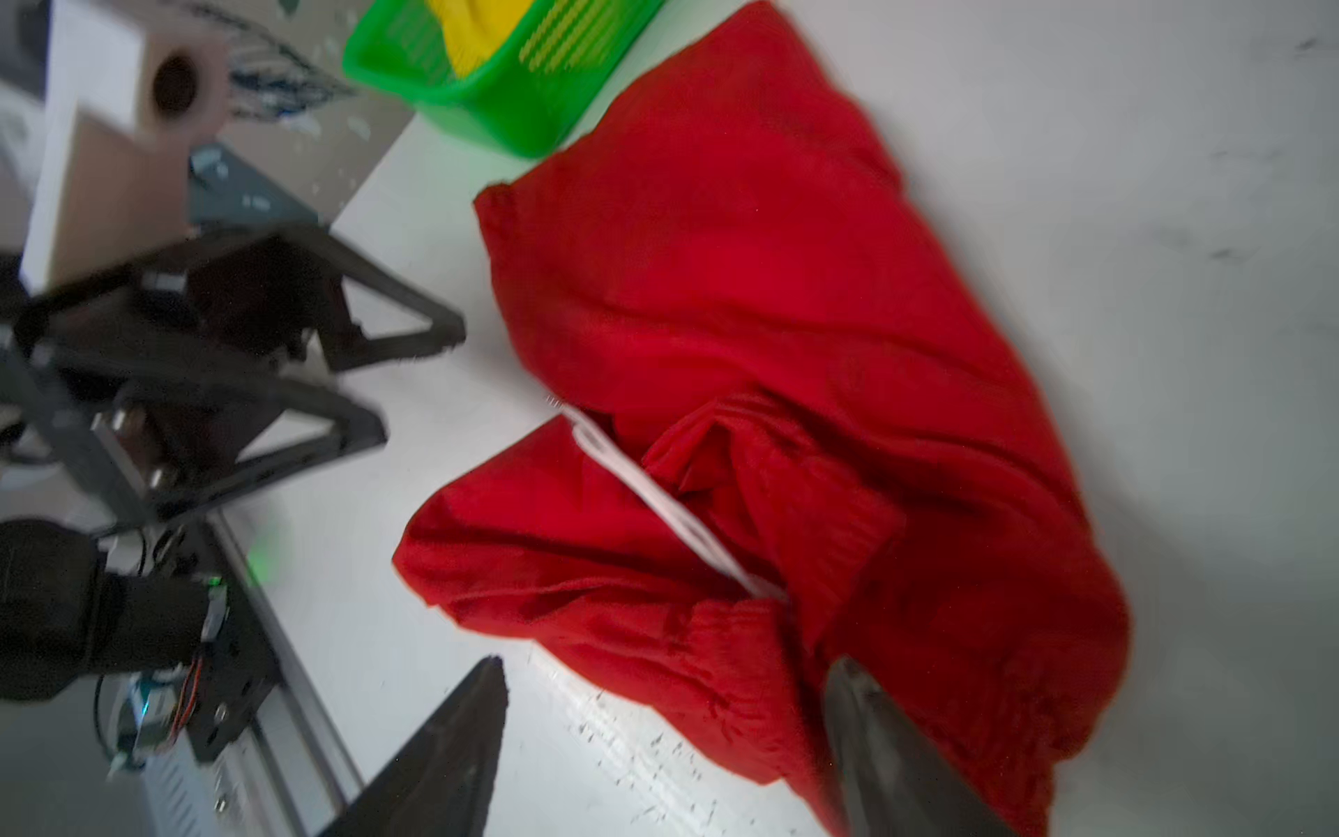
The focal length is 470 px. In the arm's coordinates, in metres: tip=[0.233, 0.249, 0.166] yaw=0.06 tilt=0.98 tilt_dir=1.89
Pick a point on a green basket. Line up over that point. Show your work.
Green basket: pixel (508, 123)
Going straight down, the gripper lands at: (746, 671)
Error right in the picture ≈ -0.172 m
Error up in the picture ≈ 0.381 m
Picture right, in the arm's axes = (cos(yaw), sin(yaw)) = (cos(0.06), sin(0.06)) = (0.998, 0.060)
Picture up, in the arm's axes = (-sin(yaw), cos(yaw)) = (-0.060, 0.998)
Move = error right * picture right + error up * picture up = -0.172 * (0.998, 0.060) + 0.381 * (-0.060, 0.998) = (-0.195, 0.370) m
Target = tip + move = (0.233, 0.249) + (-0.195, 0.370) = (0.038, 0.619) m
Distance to move = sqrt((-0.195)^2 + 0.370^2) = 0.418 m
Lined up before moving (within 0.02 m)? 0.418 >= 0.02, so no
